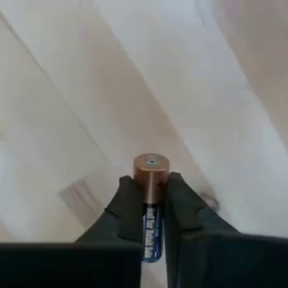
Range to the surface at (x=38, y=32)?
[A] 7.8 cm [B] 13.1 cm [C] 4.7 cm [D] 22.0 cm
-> B
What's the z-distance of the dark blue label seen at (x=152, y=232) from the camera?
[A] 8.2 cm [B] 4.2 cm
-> A
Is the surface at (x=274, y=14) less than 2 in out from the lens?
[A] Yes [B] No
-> B
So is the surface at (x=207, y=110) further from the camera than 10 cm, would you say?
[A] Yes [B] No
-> A
